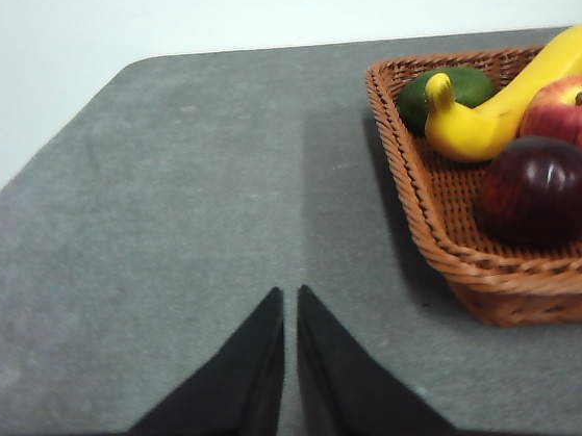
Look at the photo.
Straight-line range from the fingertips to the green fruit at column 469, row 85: 0.323 meters.
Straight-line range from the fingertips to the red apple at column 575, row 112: 0.263 meters.
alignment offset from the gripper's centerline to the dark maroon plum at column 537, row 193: Right 0.135 meters; down 0.024 meters.
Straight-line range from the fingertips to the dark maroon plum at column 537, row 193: 0.195 meters.
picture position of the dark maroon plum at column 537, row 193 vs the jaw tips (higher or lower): Higher.
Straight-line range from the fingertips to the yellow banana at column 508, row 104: 0.298 meters.
